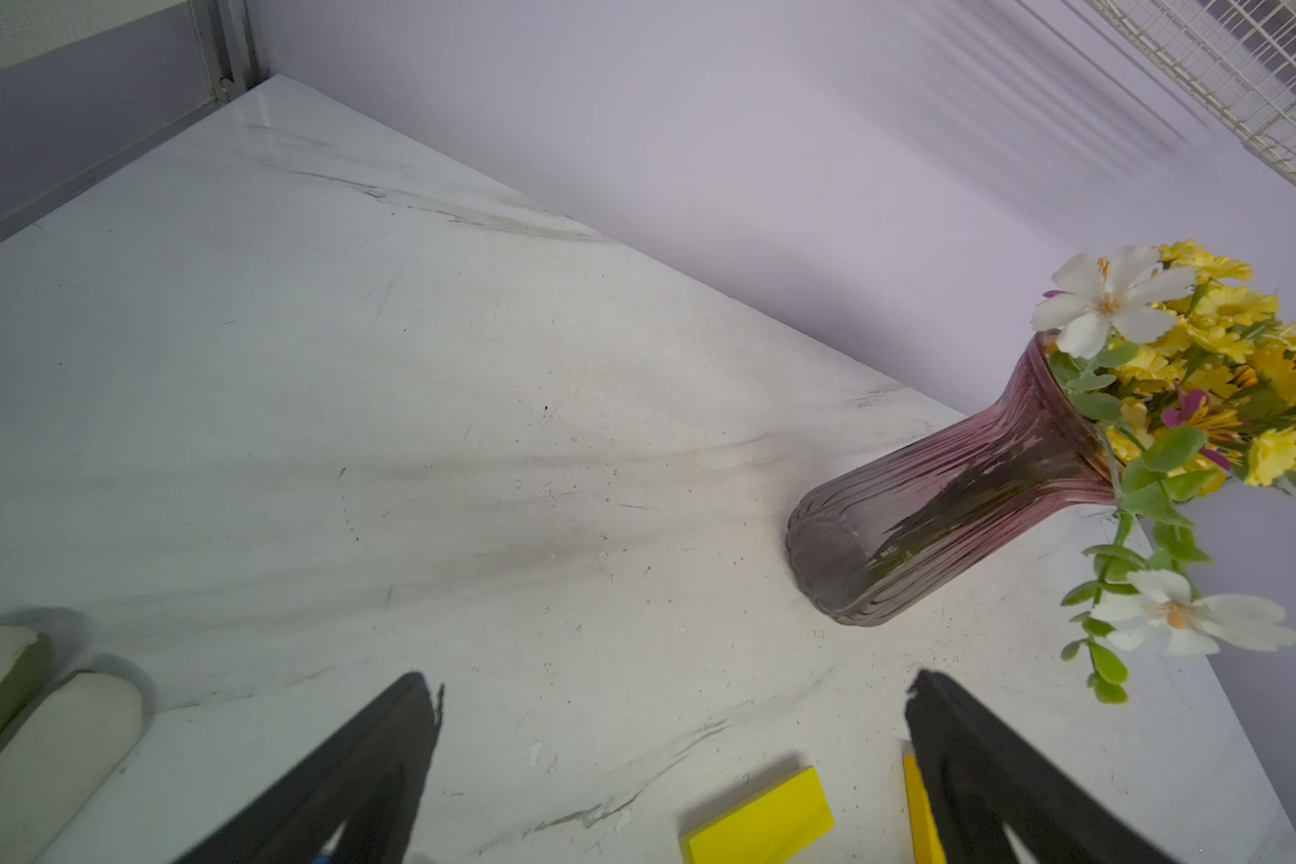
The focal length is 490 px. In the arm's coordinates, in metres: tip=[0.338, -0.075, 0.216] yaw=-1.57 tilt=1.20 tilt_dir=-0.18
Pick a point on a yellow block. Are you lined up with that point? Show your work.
Yellow block: at (785, 820)
Where the gripper would land, going straight down: (504, 791)
Error right in the picture ≈ 0.159 m
Error up in the picture ≈ -0.009 m
Picture right, in the arm's axes = (cos(yaw), sin(yaw)) = (cos(-1.57), sin(-1.57)) = (0.001, -1.000)
Picture up, in the arm's axes = (-sin(yaw), cos(yaw)) = (1.000, 0.001)
Move = error right * picture right + error up * picture up = 0.159 * (0.001, -1.000) + (-0.009) * (1.000, 0.001) = (-0.009, -0.159) m
Target = tip + move = (0.338, -0.075) + (-0.009, -0.159) = (0.329, -0.234) m
Distance to move = sqrt((-0.009)^2 + (-0.159)^2) = 0.159 m
Lined up (within 0.02 m)? 0.159 >= 0.02, so no
